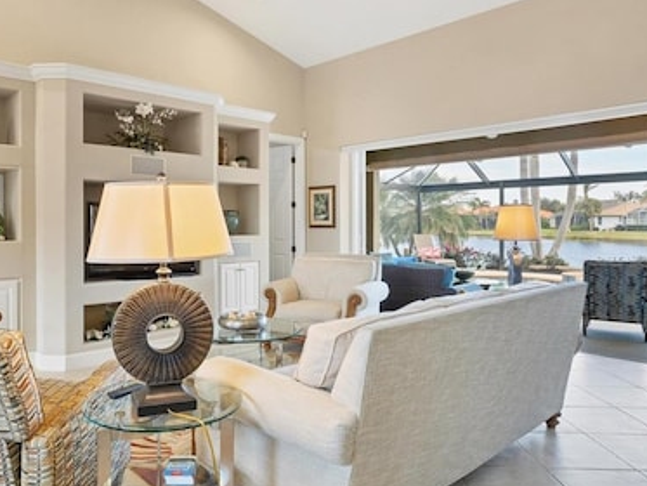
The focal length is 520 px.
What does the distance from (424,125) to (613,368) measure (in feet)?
10.1

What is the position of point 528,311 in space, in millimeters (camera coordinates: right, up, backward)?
(953, -321, -2634)

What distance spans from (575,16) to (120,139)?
14.7 feet

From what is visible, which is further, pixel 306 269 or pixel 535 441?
pixel 306 269

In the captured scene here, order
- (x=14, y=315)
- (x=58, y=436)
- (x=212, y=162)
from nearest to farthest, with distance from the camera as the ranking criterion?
1. (x=58, y=436)
2. (x=14, y=315)
3. (x=212, y=162)

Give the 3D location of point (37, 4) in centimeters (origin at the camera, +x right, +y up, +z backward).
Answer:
(-275, 229, -458)

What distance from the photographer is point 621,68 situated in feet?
16.1

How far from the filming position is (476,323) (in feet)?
7.34

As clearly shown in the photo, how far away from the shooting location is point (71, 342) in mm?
4364

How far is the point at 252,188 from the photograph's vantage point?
6.36 meters

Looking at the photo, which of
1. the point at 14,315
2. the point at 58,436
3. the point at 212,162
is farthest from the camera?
the point at 212,162

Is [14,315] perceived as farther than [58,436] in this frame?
Yes

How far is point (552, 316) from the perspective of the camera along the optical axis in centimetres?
289

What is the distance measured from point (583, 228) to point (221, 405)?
8.22 metres

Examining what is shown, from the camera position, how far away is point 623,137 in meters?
6.53

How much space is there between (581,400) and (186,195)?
3.45m

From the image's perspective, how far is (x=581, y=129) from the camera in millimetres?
6747

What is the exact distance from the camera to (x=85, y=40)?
194 inches

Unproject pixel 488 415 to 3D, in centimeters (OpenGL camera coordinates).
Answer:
(74, -79, -255)

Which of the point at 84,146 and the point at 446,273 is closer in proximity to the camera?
the point at 84,146

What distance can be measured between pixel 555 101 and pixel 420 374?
165 inches

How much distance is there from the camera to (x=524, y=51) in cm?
543

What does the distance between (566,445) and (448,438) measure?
1298mm
